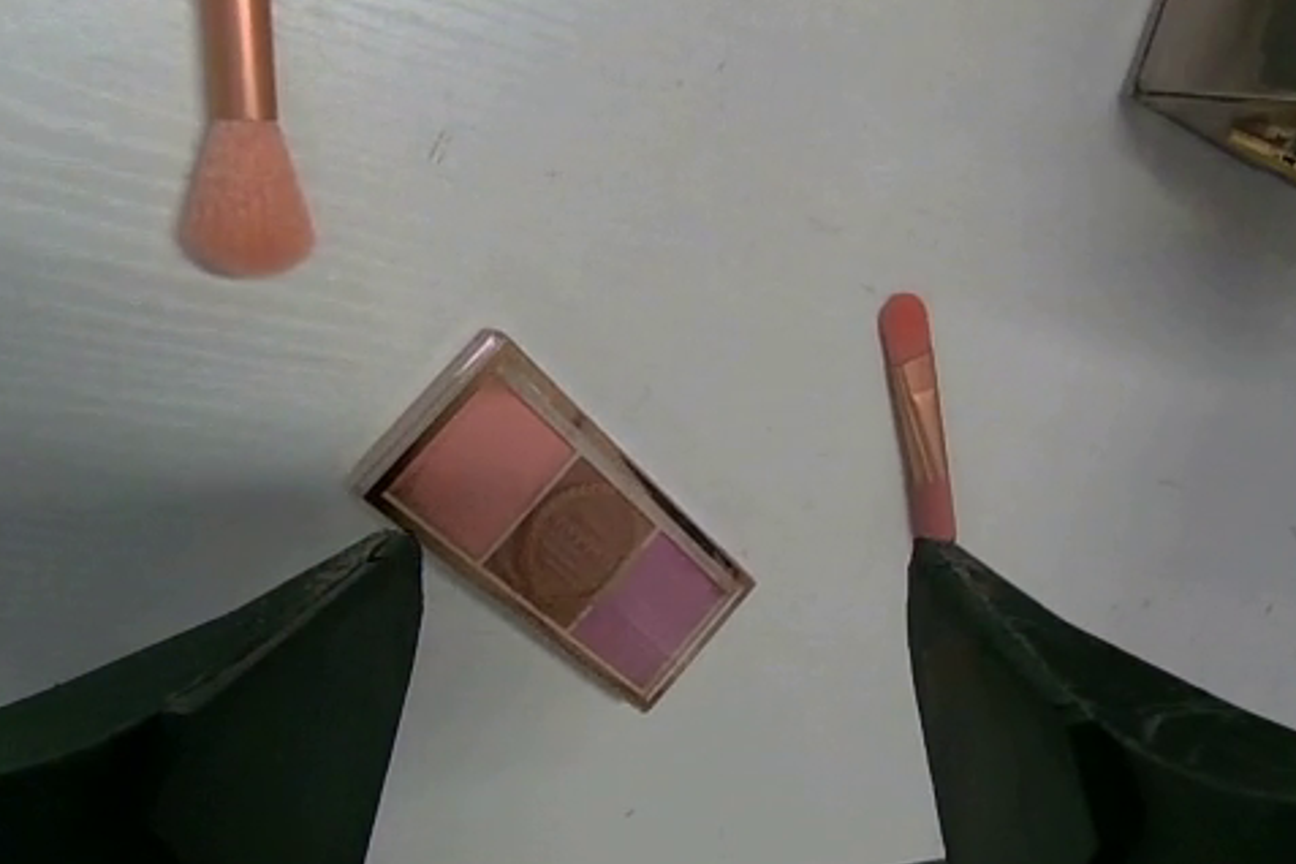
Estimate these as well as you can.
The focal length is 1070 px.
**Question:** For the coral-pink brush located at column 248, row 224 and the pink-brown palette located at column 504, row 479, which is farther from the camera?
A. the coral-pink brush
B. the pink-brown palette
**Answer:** B.

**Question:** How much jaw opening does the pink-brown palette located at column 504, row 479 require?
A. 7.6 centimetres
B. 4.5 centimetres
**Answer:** B.

